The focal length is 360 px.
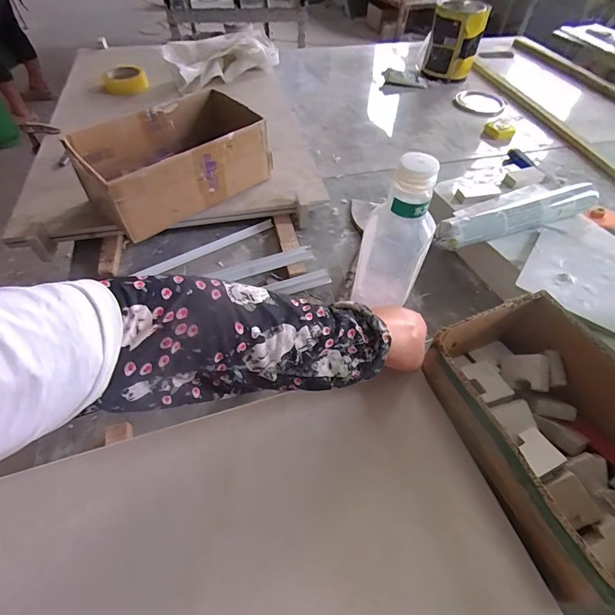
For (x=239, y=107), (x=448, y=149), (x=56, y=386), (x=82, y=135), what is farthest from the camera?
(x=448, y=149)

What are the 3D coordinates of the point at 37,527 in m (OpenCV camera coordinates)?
(-0.255, 0.208, 0.340)

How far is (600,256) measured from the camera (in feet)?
1.709

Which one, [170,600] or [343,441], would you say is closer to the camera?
[170,600]

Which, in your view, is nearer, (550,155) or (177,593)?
(177,593)

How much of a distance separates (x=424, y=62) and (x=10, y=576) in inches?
53.29

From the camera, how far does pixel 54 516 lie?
346 millimetres

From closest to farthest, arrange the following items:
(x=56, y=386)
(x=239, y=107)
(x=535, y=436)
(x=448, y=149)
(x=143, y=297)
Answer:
(x=56, y=386) → (x=143, y=297) → (x=535, y=436) → (x=239, y=107) → (x=448, y=149)

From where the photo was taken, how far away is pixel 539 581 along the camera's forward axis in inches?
12.77

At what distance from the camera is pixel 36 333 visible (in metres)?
0.198

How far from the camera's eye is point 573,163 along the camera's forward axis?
2.698 ft

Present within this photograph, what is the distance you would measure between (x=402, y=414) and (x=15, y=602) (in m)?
0.397

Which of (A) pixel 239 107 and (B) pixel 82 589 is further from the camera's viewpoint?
(A) pixel 239 107

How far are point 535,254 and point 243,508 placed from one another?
501 millimetres

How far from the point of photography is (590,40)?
177.2 centimetres

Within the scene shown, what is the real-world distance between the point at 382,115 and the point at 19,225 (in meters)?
0.962

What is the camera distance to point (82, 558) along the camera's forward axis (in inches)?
12.92

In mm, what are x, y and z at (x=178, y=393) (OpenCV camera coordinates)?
(-103, 69, 289)

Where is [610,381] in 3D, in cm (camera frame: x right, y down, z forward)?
(32.6, 8.0, 38.9)

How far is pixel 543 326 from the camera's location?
438mm

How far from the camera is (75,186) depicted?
0.645 meters

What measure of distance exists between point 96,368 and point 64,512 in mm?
232

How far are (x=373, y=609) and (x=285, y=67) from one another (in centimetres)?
131.5
